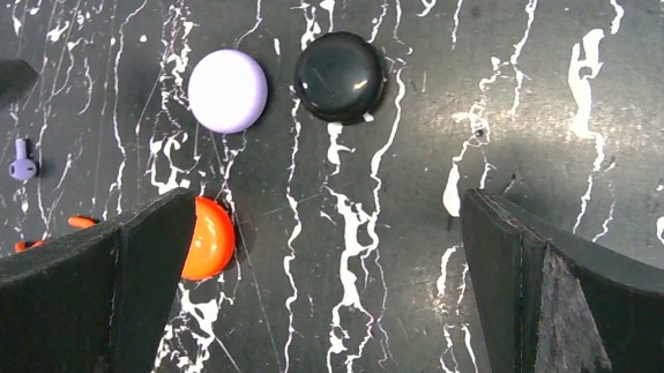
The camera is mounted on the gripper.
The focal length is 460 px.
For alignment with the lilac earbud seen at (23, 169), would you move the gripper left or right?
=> Left.
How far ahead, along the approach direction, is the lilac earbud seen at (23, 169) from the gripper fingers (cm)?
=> 11.6 centimetres.
